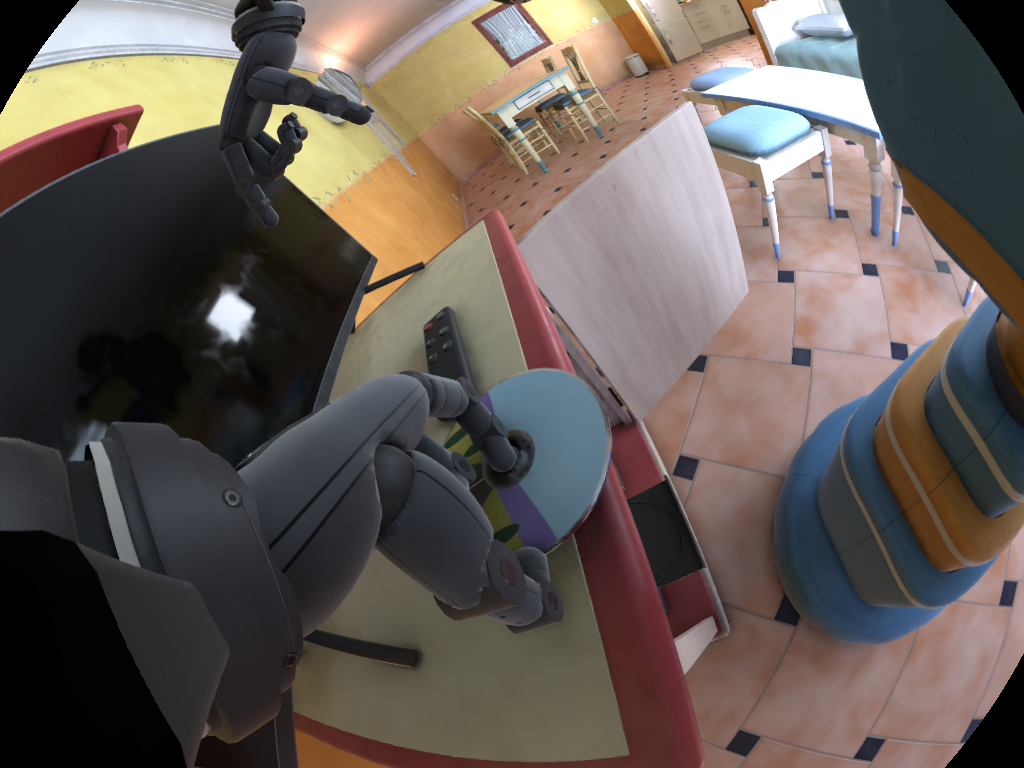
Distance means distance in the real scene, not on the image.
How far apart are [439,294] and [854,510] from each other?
2.260ft

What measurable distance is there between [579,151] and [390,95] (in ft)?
10.821

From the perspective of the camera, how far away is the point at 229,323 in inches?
11.24

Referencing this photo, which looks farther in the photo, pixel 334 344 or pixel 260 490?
pixel 334 344

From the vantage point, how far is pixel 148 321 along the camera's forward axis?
192mm

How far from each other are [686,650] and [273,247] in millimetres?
741

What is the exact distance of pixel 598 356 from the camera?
0.736 meters

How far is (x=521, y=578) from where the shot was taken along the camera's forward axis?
0.337 feet

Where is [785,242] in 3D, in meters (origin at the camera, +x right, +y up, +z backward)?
(1.093, 0.566, -1.011)

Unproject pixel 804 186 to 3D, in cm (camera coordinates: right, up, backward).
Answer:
(138.7, 93.6, -104.6)

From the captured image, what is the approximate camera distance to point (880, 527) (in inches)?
9.22

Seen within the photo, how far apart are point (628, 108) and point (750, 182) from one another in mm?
2595

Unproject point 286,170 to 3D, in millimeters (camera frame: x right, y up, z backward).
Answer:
(-853, 807, -950)

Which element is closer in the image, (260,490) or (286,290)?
(260,490)

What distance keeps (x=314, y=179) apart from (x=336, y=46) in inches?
112.47

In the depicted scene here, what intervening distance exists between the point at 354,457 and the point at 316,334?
40.9cm

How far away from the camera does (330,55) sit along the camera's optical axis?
6.659 feet

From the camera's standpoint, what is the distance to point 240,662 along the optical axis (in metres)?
0.026

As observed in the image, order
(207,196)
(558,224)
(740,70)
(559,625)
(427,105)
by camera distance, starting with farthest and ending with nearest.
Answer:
1. (427,105)
2. (740,70)
3. (558,224)
4. (207,196)
5. (559,625)

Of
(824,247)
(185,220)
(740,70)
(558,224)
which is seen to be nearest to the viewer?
(185,220)

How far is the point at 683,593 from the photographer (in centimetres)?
61.8

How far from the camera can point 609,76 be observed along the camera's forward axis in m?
3.842
